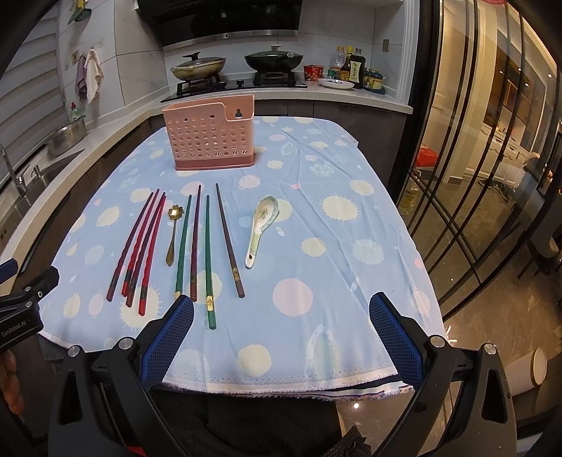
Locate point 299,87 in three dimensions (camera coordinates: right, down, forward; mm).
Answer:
(84, -725, 876)

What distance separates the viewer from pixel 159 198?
1.212 feet

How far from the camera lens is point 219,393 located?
17.0 cm

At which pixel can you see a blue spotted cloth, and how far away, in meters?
[334,246], 0.297 meters

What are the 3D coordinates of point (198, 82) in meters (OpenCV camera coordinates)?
(-0.479, -0.882, 0.951)

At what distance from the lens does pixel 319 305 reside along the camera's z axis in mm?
238

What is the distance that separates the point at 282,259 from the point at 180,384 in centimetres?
19.6

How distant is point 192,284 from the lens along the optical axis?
0.247 m

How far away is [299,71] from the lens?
113.8cm

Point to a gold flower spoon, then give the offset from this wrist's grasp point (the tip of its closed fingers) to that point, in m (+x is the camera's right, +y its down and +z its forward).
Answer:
[172, 232], offset (-0.172, -0.043, 0.180)

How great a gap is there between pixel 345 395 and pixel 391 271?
0.568ft

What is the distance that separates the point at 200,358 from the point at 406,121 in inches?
49.89

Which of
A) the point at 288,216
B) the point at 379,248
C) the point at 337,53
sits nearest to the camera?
the point at 379,248

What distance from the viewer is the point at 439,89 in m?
0.680

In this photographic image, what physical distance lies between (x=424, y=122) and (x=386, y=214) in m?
0.895

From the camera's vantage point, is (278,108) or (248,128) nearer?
(248,128)

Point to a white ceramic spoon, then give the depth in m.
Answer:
[262,225], 0.321 m

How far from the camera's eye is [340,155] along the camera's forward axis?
48.7cm

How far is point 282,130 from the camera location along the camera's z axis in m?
0.591

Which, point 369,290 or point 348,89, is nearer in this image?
point 369,290

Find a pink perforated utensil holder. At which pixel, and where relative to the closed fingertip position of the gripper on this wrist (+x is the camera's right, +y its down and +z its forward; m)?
(211, 135), offset (-0.141, -0.236, 0.255)
